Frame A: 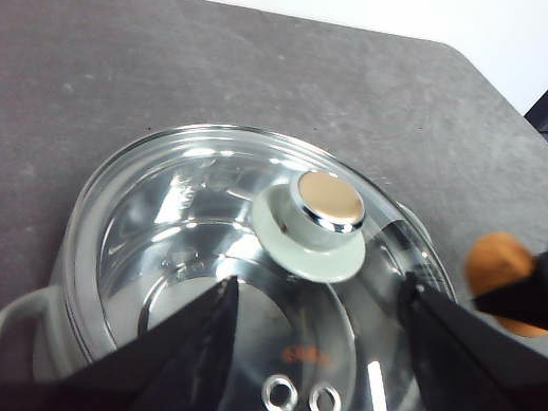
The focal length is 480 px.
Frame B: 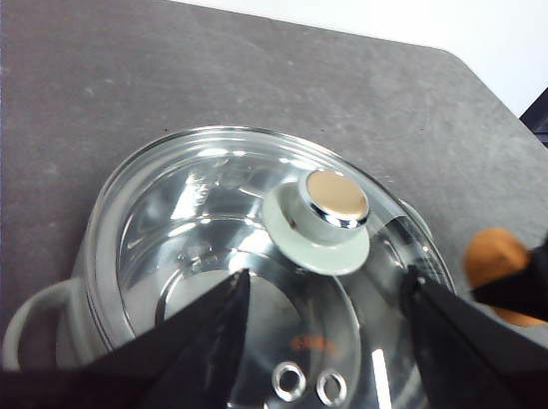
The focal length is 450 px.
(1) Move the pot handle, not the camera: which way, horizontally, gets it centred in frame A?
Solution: right
